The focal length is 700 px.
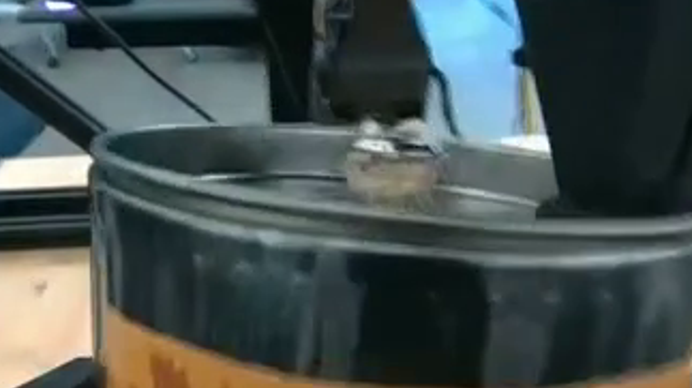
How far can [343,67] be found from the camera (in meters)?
0.28

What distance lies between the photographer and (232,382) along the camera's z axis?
6.4 centimetres

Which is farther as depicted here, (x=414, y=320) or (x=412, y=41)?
(x=412, y=41)

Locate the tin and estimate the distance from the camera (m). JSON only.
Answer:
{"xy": [410, 384], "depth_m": 0.061}

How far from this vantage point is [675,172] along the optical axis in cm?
9.1

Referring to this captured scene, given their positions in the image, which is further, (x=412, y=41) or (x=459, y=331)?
(x=412, y=41)

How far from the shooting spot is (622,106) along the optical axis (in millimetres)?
87

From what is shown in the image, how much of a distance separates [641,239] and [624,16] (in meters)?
0.03

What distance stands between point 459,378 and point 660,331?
22mm

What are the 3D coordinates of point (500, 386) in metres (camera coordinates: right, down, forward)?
(0.014, 0.017, 0.062)

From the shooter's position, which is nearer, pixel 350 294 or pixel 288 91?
pixel 350 294

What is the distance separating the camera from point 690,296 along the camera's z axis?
0.07 metres

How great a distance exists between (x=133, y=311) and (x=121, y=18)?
1.01 meters

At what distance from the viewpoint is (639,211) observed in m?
0.09

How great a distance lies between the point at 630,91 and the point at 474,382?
1.75 inches

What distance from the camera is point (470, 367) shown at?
0.200ft

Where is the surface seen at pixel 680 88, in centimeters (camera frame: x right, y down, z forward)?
(4.0, -1.2, 8.6)

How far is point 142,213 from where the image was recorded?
2.69 inches
